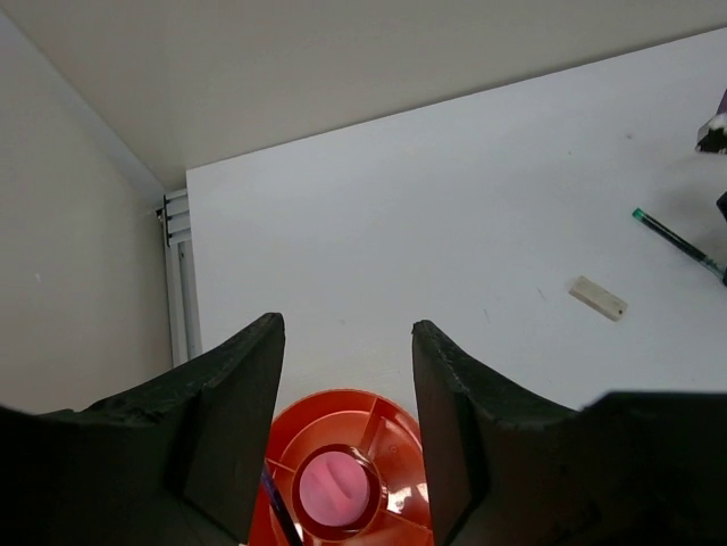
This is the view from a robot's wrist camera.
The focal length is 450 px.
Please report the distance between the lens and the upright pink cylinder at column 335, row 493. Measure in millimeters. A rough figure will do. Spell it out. two hundred fifty-nine millimetres
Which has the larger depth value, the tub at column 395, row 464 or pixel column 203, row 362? the tub at column 395, row 464
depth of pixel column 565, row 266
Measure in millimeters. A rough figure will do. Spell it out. four hundred ninety millimetres
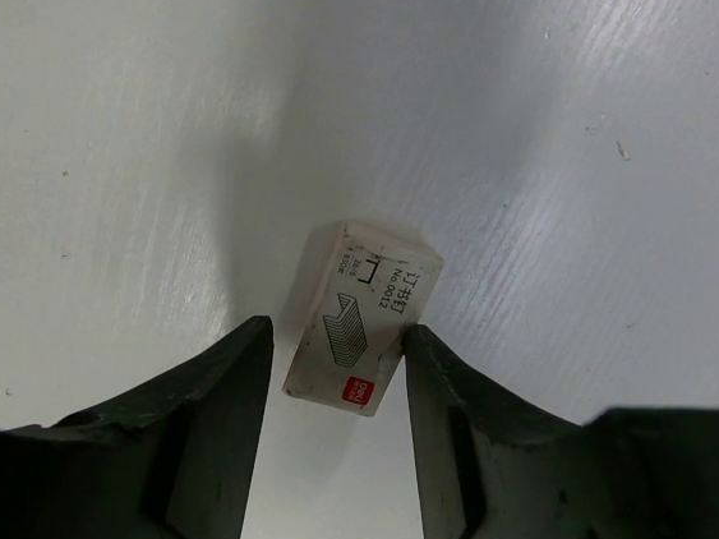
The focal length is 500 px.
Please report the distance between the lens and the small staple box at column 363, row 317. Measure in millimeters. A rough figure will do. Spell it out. one hundred forty-four millimetres
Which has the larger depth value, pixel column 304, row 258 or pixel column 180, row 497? pixel column 304, row 258
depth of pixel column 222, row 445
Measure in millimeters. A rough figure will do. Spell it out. one hundred millimetres
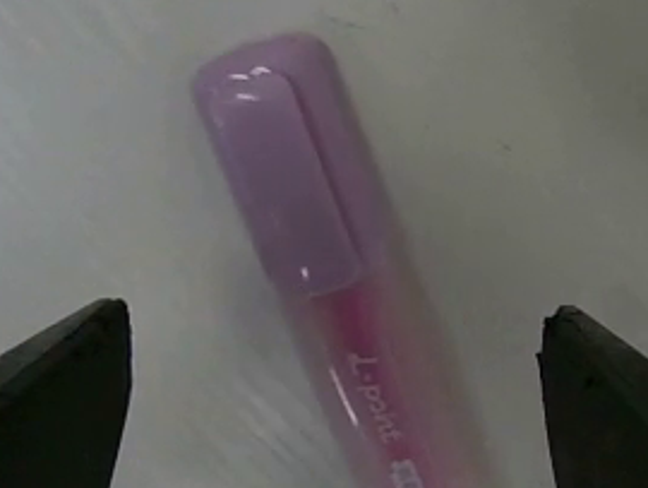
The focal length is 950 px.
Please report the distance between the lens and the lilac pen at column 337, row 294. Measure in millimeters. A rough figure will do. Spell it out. one hundred seventy-three millimetres
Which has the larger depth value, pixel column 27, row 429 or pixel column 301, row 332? pixel column 301, row 332
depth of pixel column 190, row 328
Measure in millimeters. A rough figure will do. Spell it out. one hundred ninety-four millimetres
